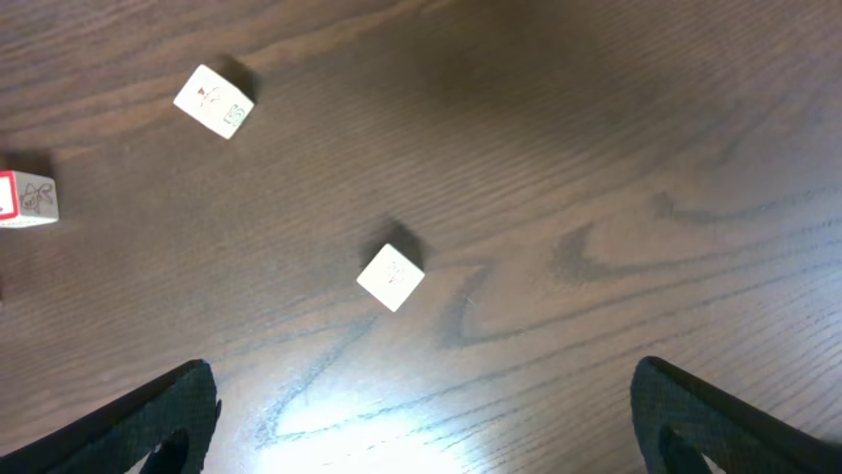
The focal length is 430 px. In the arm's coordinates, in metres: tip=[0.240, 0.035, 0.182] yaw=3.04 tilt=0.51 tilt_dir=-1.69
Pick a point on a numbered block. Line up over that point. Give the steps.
Numbered block: at (390, 278)
Going straight down, the gripper lands at: (416, 309)
Offset right in the image ≈ -0.016 m
Offset up in the image ≈ 0.021 m
Image right, in the arm's axes = (cos(yaw), sin(yaw)) = (cos(3.04), sin(3.04)) = (-0.995, 0.101)
Image up, in the arm's axes = (-sin(yaw), cos(yaw)) = (-0.101, -0.995)
Move = offset right × image right + offset up × image up = -0.016 × (-0.995, 0.101) + 0.021 × (-0.101, -0.995) = (0.014, -0.023) m
New position = tip + move = (0.240, 0.035) + (0.014, -0.023) = (0.254, 0.012) m
Distance to move = √(0.014² + (-0.023)²) = 0.027 m
Lined up already (within 0.02 m)? 0.027 ≥ 0.02, so no
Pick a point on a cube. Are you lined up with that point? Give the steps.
Cube: at (28, 190)
Going straight down, the gripper lands at: (416, 309)
Offset right in the image ≈ -0.246 m
Offset up in the image ≈ 0.075 m
Image right, in the arm's axes = (cos(yaw), sin(yaw)) = (cos(3.04), sin(3.04)) = (-0.995, 0.101)
Image up, in the arm's axes = (-sin(yaw), cos(yaw)) = (-0.101, -0.995)
Move = offset right × image right + offset up × image up = -0.246 × (-0.995, 0.101) + 0.075 × (-0.101, -0.995) = (0.237, -0.099) m
New position = tip + move = (0.240, 0.035) + (0.237, -0.099) = (0.477, -0.064) m
Distance to move = √(0.237² + (-0.099)²) = 0.257 m
Lined up (within 0.02 m)? 0.257 ≥ 0.02, so no
